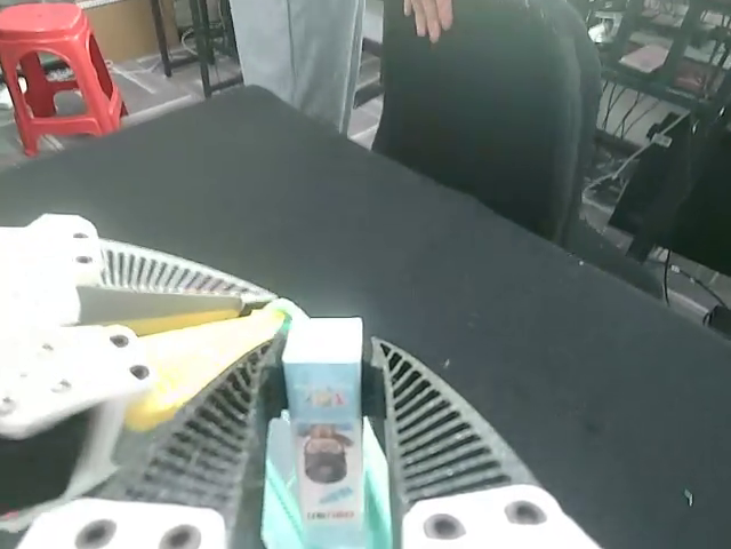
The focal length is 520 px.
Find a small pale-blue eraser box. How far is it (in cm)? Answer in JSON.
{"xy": [322, 424], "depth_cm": 12.1}
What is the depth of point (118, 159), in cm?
64.0
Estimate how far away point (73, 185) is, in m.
0.601
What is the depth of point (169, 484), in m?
0.082
